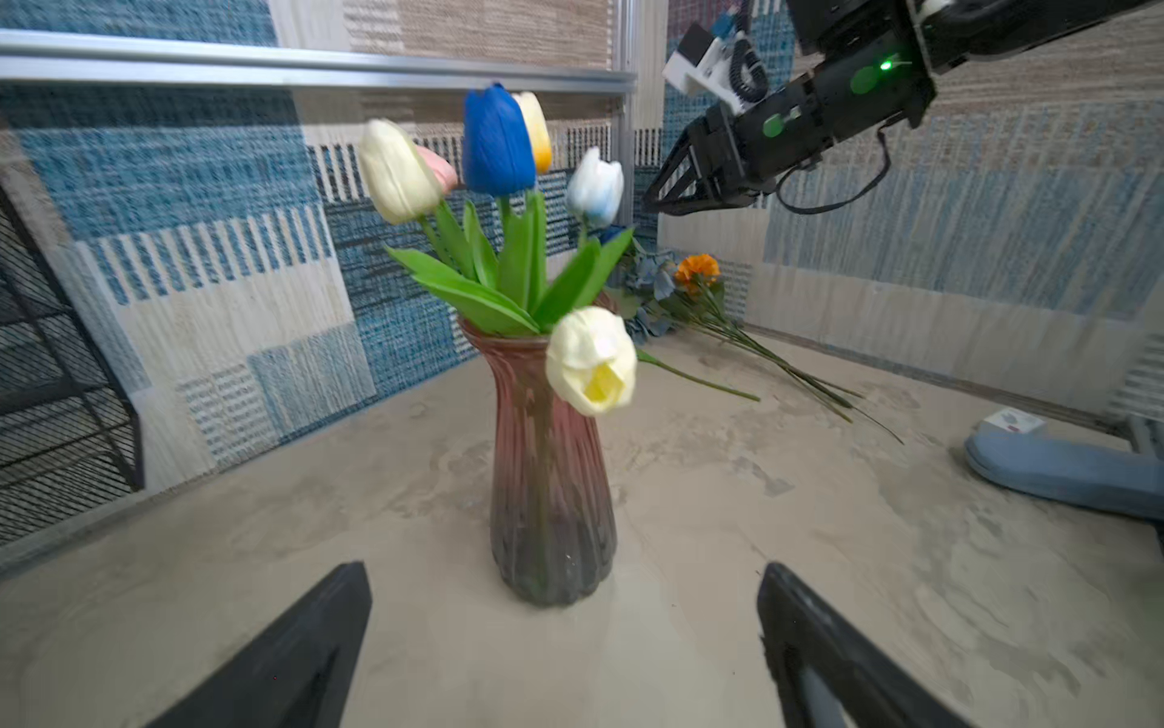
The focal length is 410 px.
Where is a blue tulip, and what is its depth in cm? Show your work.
Pixel: (499, 150)
Opposite edges: (464, 140), (530, 140)
Apparent size = 530 − 464 = 66 px
Physical size ≈ 2.9 cm
Distance from the camera = focal length × physical size / apparent size = 410 × 2.9 / 66 = 18.0 cm
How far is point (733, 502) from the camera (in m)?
0.393
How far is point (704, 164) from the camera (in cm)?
34.6
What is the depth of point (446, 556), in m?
0.359
